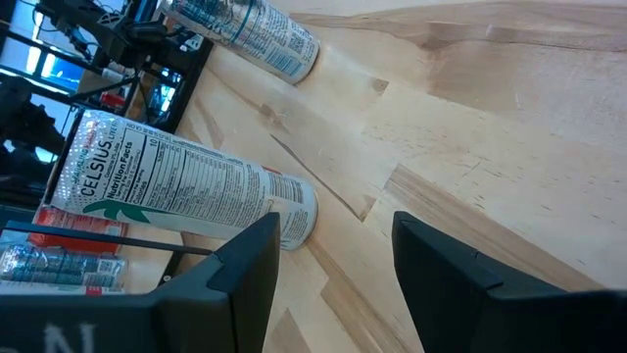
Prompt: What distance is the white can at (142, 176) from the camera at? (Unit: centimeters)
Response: 16.6 cm

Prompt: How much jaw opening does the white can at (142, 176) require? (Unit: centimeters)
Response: 5.2 cm

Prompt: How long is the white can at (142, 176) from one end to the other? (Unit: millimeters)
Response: 153 mm

